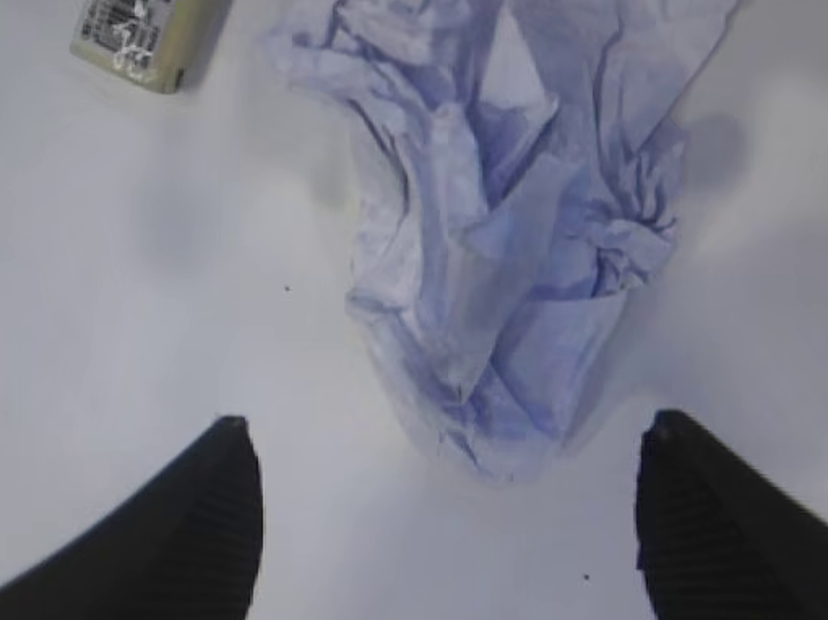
In its own frame, the gripper should go toward the crumpled paper seen at (523, 221) by 0.5 in right and 1.0 in up.
To be level with the crumpled paper seen at (523, 221), the gripper must still advance 1.0 in.
